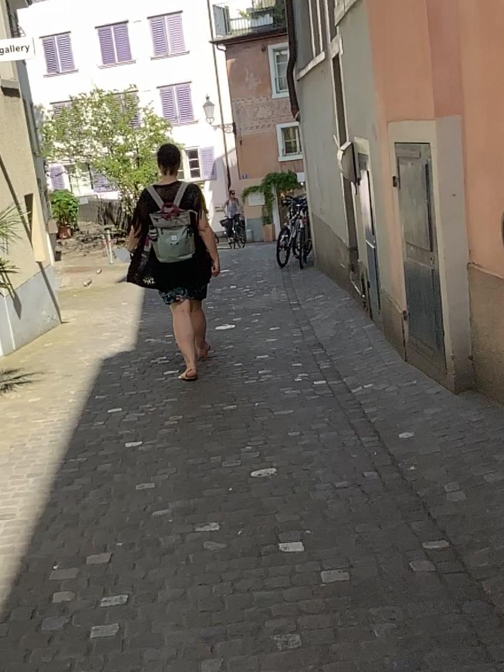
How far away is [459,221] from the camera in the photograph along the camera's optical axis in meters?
5.01

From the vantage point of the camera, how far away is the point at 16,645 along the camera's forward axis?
9.63ft

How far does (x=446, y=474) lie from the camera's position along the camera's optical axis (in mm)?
4130

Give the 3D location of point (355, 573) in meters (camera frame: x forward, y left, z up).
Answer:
(3.26, -0.35, -0.81)

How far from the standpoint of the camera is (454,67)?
4.74 meters

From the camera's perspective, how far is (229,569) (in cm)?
339

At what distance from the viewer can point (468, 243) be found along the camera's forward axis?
194 inches

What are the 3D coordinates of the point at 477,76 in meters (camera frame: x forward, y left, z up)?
(4.50, -1.02, 1.18)

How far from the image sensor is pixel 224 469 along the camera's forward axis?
178 inches

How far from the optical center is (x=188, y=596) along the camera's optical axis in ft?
10.5

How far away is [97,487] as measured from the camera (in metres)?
4.42
